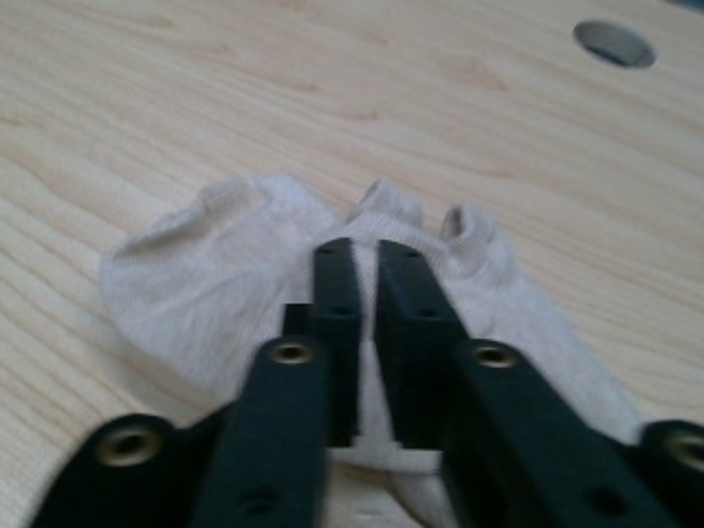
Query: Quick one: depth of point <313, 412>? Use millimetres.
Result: Around 60 millimetres.
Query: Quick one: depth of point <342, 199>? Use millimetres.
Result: Around 190 millimetres.
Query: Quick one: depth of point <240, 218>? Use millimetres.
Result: Around 159 millimetres.
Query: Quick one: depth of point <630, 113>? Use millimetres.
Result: Around 258 millimetres.
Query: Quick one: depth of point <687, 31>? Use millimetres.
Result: Around 321 millimetres.
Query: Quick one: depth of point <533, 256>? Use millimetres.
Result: Around 191 millimetres.
